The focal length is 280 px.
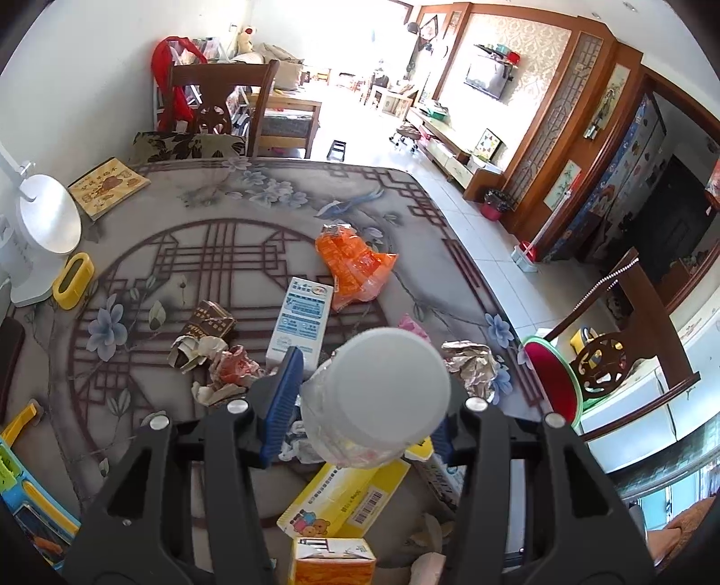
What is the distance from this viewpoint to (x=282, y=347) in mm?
260

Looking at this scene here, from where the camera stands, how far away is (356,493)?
0.175 m

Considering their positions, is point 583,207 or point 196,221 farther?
point 583,207

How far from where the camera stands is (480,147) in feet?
8.626

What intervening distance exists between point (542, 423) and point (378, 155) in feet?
9.721

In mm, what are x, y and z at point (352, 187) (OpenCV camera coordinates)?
(-12, -202, 568)

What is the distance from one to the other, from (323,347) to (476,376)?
177 mm

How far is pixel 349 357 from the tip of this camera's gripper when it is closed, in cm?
6.1

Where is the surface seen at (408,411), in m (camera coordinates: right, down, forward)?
(0.013, 0.034, 0.066)

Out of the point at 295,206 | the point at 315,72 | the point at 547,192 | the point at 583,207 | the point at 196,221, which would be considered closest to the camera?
the point at 196,221

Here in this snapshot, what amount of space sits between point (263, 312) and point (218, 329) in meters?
0.069

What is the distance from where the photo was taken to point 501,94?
220.0 cm

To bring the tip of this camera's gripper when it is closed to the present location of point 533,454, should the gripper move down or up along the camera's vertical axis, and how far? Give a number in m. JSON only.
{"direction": "down", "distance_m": 0.017}

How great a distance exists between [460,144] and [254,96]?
86.49 inches

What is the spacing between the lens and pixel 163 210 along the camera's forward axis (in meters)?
0.386

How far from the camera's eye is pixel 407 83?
147.22 inches

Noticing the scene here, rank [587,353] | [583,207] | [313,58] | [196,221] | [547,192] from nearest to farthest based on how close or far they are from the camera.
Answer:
[196,221] → [587,353] → [583,207] → [547,192] → [313,58]

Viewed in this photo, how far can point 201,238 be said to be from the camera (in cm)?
37.0

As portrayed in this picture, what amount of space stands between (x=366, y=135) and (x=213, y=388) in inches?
133.35

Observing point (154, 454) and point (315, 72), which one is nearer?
point (154, 454)

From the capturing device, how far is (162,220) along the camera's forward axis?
37.1 centimetres

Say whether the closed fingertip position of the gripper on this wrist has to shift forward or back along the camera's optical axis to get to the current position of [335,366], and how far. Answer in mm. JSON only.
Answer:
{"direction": "back", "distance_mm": 59}

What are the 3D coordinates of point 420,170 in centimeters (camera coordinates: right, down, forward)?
(65.9, -117.9, 270.1)

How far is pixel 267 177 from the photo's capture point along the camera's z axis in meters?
0.523

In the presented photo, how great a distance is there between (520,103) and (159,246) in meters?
3.130

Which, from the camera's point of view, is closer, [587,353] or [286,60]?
[587,353]

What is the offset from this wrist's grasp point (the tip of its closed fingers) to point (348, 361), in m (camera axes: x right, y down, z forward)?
(-0.002, -0.014, -0.059)
